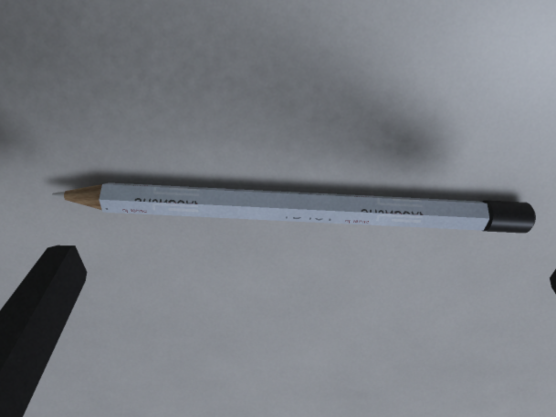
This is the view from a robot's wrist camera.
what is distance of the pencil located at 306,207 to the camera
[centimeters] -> about 11.3 cm
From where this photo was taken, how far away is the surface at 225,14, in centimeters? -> about 8.9 cm
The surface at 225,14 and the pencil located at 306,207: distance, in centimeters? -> about 5.3 cm
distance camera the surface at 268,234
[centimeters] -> about 13.1 cm
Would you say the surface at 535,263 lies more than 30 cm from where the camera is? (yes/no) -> no
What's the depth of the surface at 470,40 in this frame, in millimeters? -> about 92 mm
